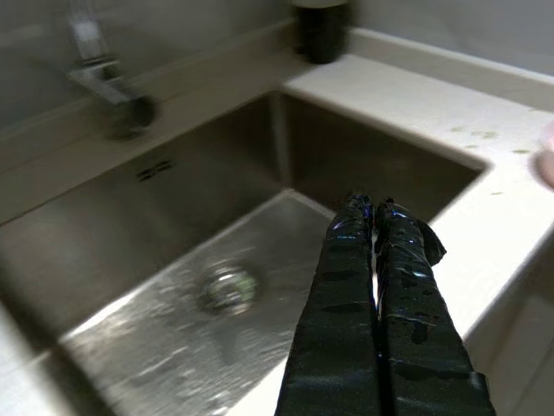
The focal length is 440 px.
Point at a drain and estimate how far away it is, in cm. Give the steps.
Pixel: (231, 283)
Edges: (201, 288), (260, 291)
Span in pixels = sqrt((260 - 201)**2 + (291 - 288)**2) = 59 px
Physical span ~ 9.5 cm
Depth = focal length * physical span / span in pixels = 440 * 9.5 / 59 = 70.8 cm
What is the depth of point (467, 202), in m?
0.488
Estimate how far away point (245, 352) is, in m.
0.630
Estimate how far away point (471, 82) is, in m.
0.674
